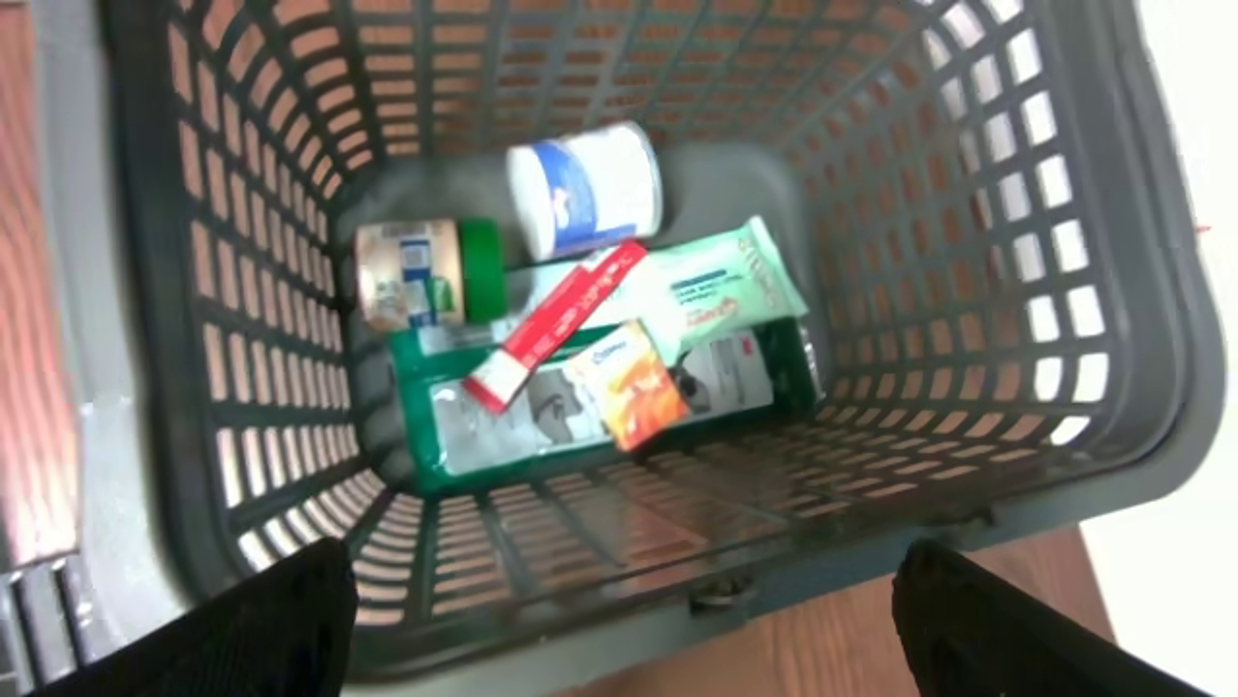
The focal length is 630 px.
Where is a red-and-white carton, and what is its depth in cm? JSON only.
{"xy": [558, 324], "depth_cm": 42.9}
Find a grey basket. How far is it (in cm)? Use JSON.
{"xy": [1084, 291], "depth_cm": 32.1}
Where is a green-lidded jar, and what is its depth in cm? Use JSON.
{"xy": [428, 272], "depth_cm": 36.4}
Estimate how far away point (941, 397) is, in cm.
39.7
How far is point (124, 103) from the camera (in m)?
0.181
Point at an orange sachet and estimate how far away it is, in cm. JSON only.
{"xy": [635, 384], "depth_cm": 41.8}
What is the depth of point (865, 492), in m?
0.281
